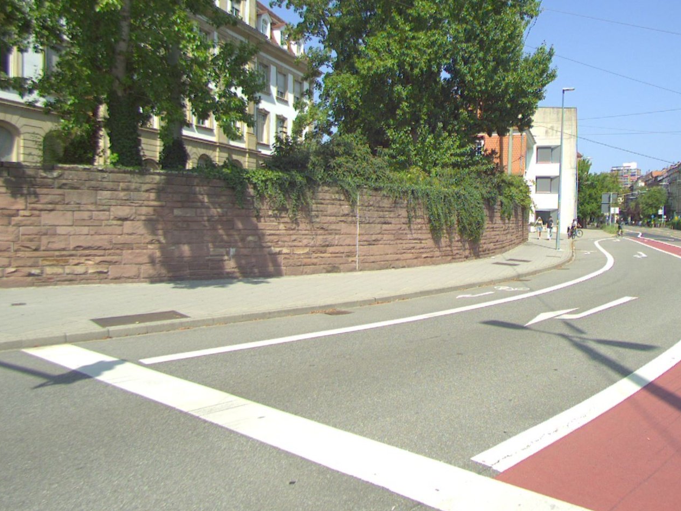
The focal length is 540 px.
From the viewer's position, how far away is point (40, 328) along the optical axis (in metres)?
7.47

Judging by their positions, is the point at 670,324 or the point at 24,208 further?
the point at 24,208

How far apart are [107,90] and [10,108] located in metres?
18.5

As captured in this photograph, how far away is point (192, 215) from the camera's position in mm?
12275

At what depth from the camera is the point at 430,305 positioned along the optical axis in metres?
10.2

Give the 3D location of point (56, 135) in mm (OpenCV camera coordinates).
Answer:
(-8170, -3360, 16046)

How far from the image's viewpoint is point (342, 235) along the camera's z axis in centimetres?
1462

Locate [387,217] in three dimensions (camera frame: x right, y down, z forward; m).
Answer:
(1.41, -1.09, 15.73)

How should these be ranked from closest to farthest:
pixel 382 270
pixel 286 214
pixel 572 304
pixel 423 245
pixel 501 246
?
pixel 572 304 < pixel 286 214 < pixel 382 270 < pixel 423 245 < pixel 501 246

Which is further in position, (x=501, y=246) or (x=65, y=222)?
(x=501, y=246)

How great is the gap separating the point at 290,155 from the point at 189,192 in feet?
15.6

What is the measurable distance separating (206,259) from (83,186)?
2.89 meters

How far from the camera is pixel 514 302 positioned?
10.5 m

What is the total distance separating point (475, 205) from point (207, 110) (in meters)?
10.6

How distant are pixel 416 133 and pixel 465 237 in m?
8.04

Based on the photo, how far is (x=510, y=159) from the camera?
117 ft

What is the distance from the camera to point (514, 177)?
31631 mm

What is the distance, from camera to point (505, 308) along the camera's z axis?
975 centimetres

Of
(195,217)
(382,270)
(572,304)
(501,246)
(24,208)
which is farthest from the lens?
(501,246)

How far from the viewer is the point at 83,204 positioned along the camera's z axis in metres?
11.2

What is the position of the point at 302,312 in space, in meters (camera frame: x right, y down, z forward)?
(-0.65, 0.95, 9.55)

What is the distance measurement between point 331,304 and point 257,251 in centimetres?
374
